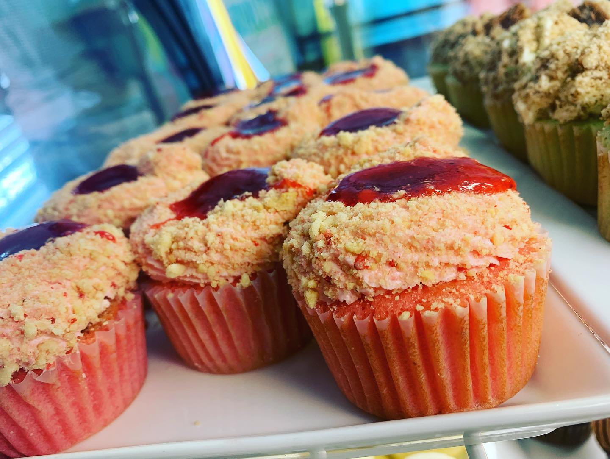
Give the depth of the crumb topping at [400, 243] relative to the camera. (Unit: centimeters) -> The depth is 16 cm.
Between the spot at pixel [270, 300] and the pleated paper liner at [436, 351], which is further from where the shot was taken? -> The spot at pixel [270, 300], by depth.
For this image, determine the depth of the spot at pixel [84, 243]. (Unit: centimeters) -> 21 cm from the camera.
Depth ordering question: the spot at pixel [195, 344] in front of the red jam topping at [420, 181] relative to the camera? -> no
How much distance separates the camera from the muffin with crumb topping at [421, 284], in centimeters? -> Somewhere near 16 cm.
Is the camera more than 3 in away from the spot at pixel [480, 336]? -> yes
